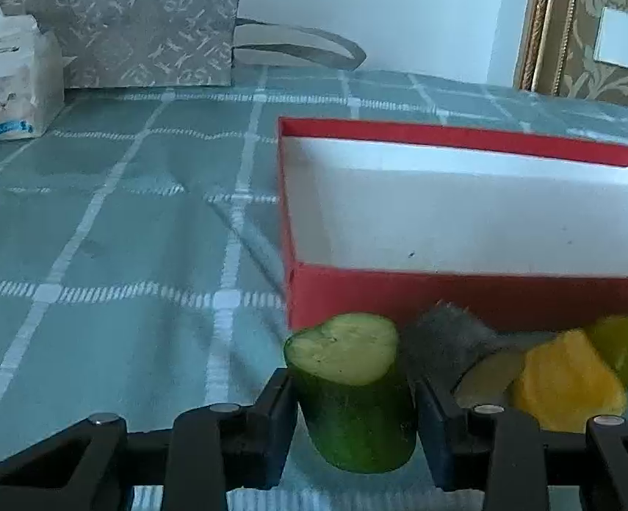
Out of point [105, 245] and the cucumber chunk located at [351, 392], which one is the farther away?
Point [105, 245].

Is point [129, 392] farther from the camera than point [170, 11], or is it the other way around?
Point [170, 11].

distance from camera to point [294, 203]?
32.7 cm.

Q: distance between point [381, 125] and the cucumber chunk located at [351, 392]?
28.3 cm.

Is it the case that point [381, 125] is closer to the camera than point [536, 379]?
No.

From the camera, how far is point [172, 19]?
49.5 cm.

